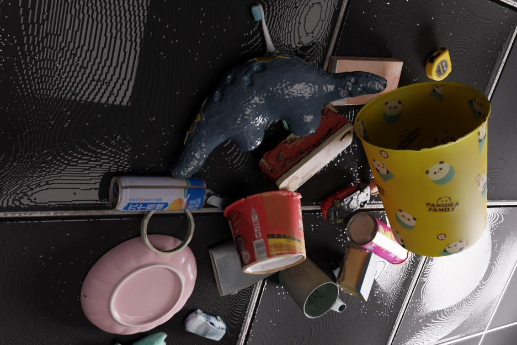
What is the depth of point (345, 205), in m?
1.006
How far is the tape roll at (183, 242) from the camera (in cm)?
81.6
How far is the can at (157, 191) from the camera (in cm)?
77.5
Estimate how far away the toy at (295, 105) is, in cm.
77.3
